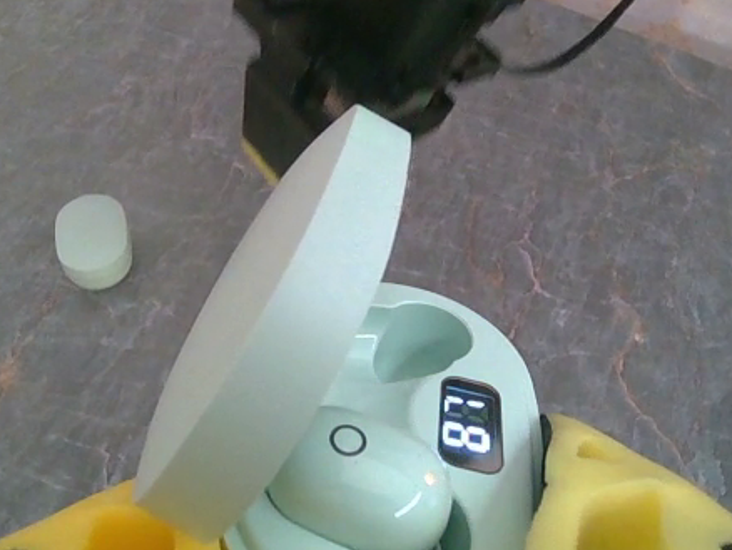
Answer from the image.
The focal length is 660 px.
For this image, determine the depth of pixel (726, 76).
0.573 m
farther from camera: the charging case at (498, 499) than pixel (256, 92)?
no
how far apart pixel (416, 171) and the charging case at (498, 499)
0.405 m
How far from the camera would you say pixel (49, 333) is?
0.369 m
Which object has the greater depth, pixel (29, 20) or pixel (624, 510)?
pixel (29, 20)
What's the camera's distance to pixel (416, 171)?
0.469 m
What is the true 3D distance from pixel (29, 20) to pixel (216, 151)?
0.235 m
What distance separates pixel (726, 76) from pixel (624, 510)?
0.617 m
